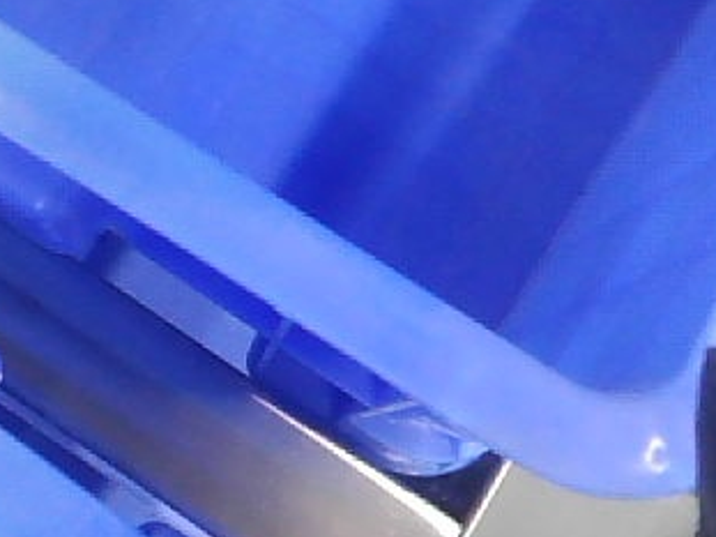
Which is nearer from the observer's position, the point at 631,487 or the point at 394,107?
the point at 631,487

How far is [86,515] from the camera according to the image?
0.583 ft

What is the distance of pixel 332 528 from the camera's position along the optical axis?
297 mm

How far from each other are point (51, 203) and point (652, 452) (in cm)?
10.9

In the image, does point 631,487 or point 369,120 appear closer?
point 631,487

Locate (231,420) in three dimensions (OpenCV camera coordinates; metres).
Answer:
(-0.034, 0.040, 0.302)

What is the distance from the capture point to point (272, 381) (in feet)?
0.979

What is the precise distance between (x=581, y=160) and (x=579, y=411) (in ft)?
0.599

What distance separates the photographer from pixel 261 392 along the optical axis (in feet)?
1.001

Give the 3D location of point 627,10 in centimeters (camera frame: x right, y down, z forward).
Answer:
(8.6, -8.3, 36.7)

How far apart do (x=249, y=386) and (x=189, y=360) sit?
0.058 ft

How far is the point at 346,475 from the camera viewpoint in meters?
0.300

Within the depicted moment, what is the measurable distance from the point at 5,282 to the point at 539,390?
18.0 centimetres

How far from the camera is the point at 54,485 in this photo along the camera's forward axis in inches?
7.01

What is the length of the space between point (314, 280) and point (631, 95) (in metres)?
0.207

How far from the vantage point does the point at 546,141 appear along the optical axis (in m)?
0.355

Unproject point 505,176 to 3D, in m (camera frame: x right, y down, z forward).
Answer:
(0.045, -0.028, 0.351)

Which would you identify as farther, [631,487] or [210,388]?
[210,388]

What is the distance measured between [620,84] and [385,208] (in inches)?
3.35

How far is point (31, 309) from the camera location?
0.309 metres

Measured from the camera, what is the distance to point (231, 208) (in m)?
0.185
